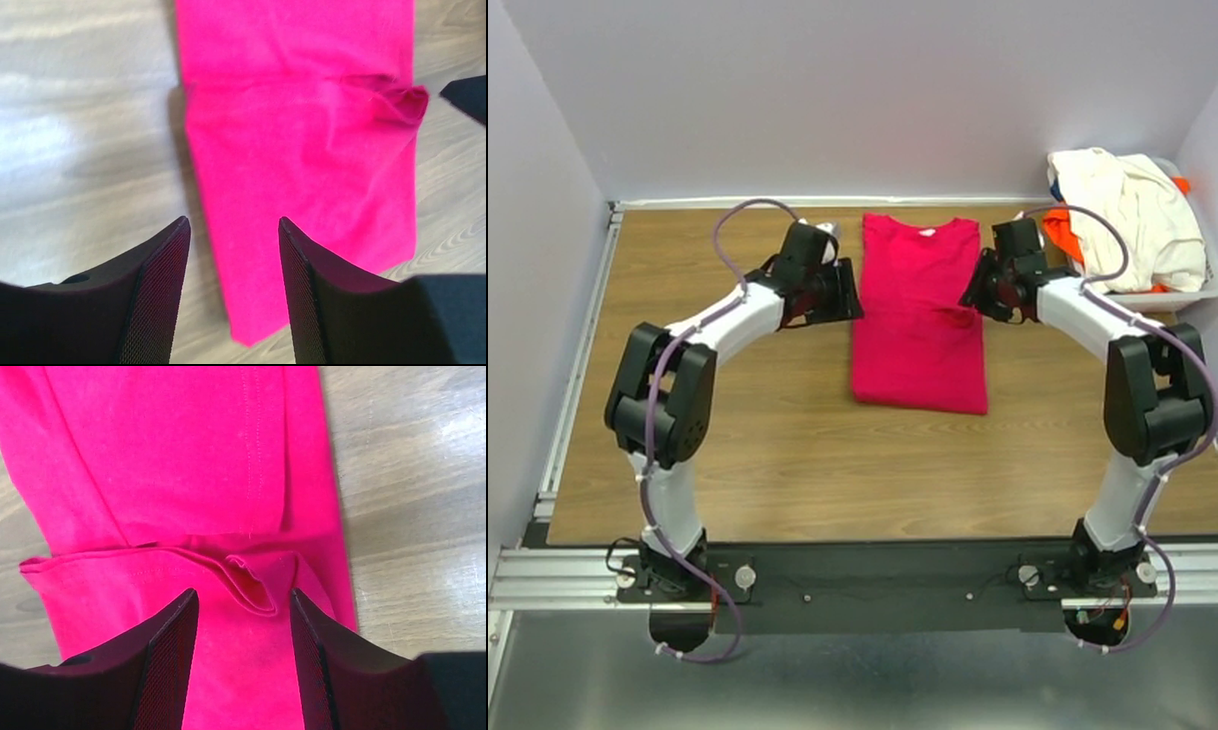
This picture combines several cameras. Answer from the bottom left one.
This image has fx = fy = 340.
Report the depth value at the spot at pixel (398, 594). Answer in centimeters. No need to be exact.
18 centimeters
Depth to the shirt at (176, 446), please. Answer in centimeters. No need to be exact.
21 centimeters
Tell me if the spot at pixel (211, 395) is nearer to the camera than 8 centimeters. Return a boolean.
false
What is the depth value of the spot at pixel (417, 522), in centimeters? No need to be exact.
17 centimeters
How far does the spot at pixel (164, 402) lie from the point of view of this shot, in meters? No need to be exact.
0.21 meters
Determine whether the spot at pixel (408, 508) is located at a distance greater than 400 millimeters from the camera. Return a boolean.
false
